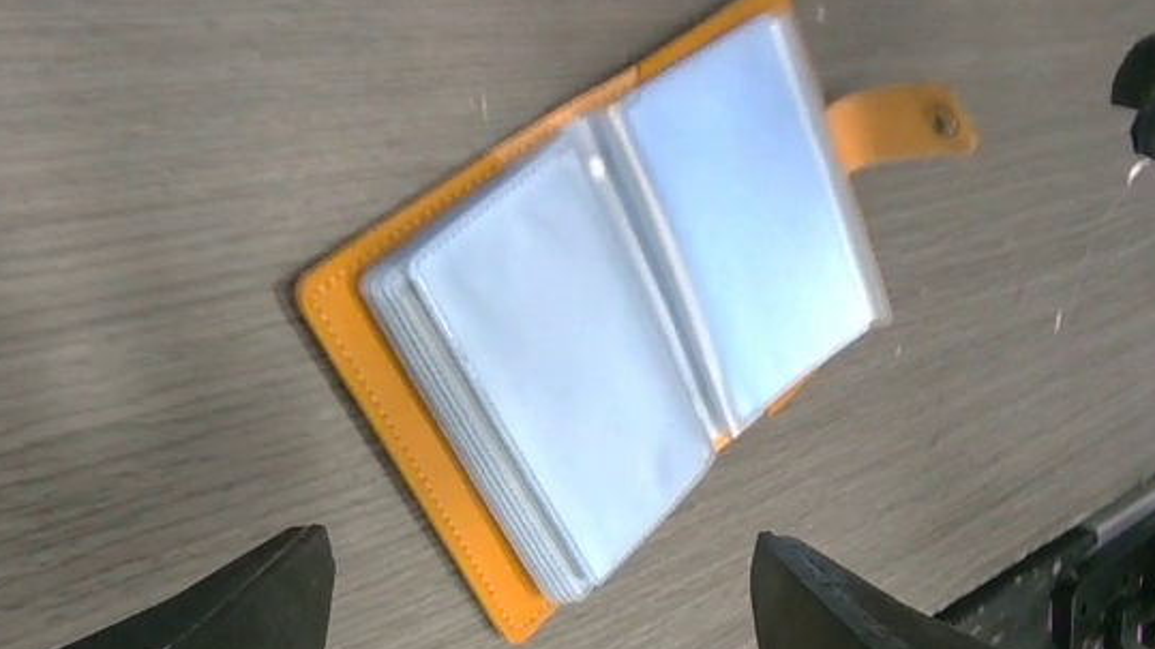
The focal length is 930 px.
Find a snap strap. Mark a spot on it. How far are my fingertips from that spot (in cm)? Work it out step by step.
Where the fingertips would meet: pixel (535, 552), depth ≈ 14.9 cm
Snap strap: pixel (901, 123), depth ≈ 26.3 cm
Forward = object depth - fingertip depth = 26.3 - 14.9 = 11.4 cm
Right of the fingertips ≈ 10.2 cm
Down from the fingertips ≈ -10.8 cm
Total distance = √(forward² + right² + down²) = √(11.4² + 10.2² + (-10.8)²) = 18.7 cm
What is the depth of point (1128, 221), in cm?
40.5
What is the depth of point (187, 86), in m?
0.171
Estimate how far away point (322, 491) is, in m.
0.198
